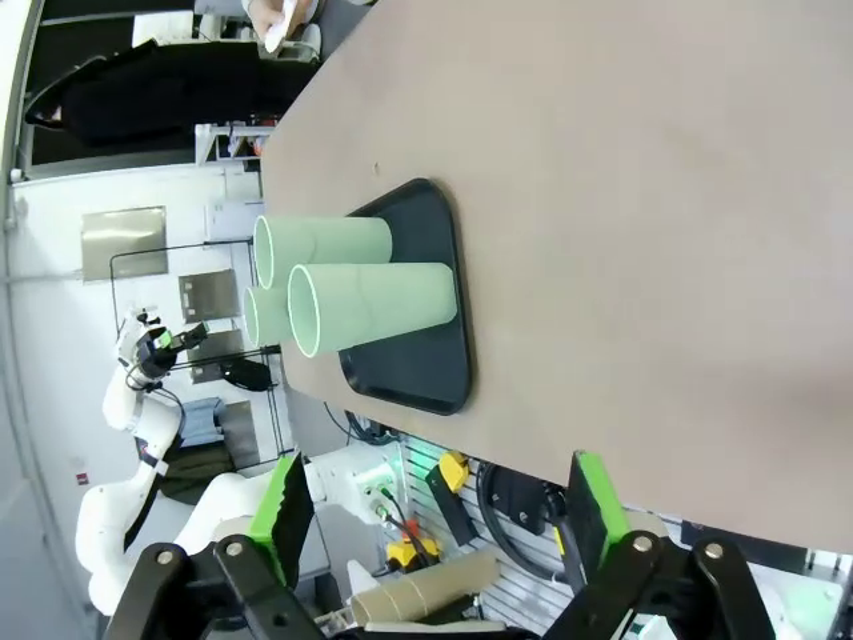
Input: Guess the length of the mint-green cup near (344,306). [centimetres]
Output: 16.6 centimetres
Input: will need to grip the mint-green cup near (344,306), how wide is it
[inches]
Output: 2.7 inches
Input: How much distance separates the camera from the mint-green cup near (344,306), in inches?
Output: 16.4 inches
